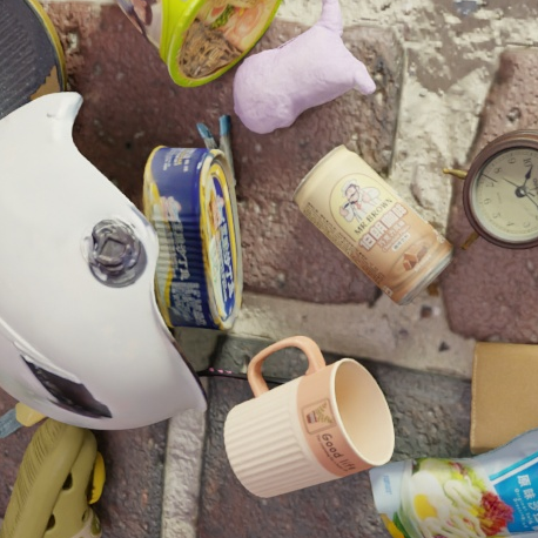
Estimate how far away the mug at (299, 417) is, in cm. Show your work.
Edge pixels: (224, 425), (394, 425)
Actual size ≈ 13.1 cm
Apparent size = 394 − 224 = 170 px
Focal length ≈ 1080 px
Depth = focal length × actual size / apparent size = 1080 × 13.1 / 170 = 83.2 cm
